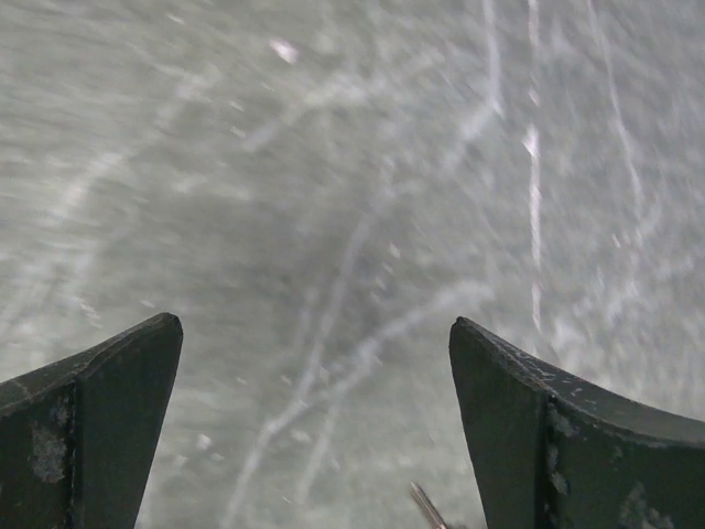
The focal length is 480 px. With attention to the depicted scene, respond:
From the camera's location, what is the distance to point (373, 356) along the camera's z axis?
10.33 inches

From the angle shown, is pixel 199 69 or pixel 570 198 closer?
pixel 199 69

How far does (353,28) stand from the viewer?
11.92 inches

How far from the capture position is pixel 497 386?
0.11m

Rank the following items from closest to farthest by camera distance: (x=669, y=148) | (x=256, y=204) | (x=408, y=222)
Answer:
(x=256, y=204) < (x=408, y=222) < (x=669, y=148)

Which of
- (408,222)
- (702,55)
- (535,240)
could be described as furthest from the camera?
(702,55)

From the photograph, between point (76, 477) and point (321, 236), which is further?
point (321, 236)

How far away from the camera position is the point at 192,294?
23.6cm

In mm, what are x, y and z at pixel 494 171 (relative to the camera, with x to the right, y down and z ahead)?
(93, -61, 317)

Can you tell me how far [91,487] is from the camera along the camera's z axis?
9.3cm

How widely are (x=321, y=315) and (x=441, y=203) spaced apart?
106 mm

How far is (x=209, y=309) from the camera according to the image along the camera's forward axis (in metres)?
0.24

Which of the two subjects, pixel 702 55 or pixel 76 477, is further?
pixel 702 55

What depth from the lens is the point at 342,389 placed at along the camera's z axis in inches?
9.93

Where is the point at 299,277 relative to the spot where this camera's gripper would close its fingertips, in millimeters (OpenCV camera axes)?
(-17, -12, 108)

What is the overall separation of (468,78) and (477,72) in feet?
0.03

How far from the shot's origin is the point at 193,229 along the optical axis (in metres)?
0.24

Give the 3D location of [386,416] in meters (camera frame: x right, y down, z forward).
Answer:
(0.018, 0.082, 0.258)

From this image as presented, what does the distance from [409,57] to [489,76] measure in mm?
62

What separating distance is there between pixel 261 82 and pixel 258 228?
0.09 metres

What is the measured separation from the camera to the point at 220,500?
221mm

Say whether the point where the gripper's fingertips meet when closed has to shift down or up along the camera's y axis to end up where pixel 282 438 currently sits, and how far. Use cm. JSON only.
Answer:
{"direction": "down", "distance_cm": 6.9}

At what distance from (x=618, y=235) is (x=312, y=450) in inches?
10.27

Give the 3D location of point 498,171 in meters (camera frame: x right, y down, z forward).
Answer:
(0.096, -0.062, 0.319)

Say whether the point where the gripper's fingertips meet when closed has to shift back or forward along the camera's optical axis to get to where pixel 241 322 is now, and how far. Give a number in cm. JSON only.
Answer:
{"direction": "forward", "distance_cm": 9.3}

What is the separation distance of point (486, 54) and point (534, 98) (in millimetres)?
47

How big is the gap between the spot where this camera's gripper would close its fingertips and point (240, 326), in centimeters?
10.3
